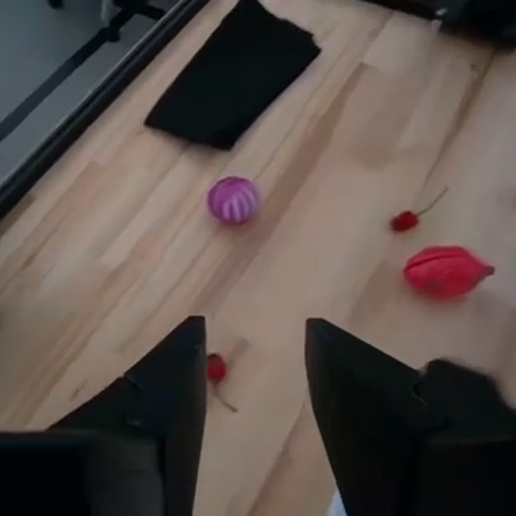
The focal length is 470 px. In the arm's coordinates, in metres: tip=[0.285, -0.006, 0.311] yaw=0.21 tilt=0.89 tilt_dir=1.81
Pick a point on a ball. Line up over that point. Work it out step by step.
Ball: pixel (234, 198)
Where the gripper would land: (241, 484)
Gap right in the image: about 0.000 m
Gap up in the image: about 0.255 m
Image right, in the arm's axes = (cos(yaw), sin(yaw)) = (cos(0.21), sin(0.21)) = (0.978, 0.208)
Image up, in the arm's axes = (-sin(yaw), cos(yaw)) = (-0.208, 0.978)
Move = gap right * image right + gap up * image up = 0.000 * (0.978, 0.208) + 0.255 * (-0.208, 0.978) = (-0.053, 0.249) m
Goal = tip + move = (0.285, -0.006) + (-0.053, 0.249) = (0.232, 0.243) m
Distance to move = sqrt((-0.053)^2 + 0.249^2) = 0.255 m
Lined up before moving (within 0.02 m)? 0.255 >= 0.02, so no
